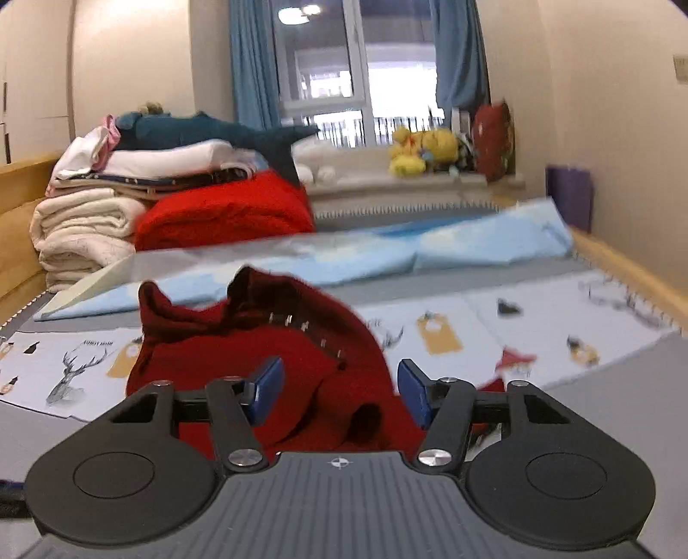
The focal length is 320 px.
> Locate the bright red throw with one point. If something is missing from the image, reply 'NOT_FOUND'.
(224,211)
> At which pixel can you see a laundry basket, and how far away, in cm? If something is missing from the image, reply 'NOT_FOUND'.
NOT_FOUND
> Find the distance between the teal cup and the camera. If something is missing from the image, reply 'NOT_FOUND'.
NOT_FOUND
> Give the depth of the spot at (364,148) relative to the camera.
182.1 cm
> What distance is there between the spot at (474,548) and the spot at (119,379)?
65.2 cm
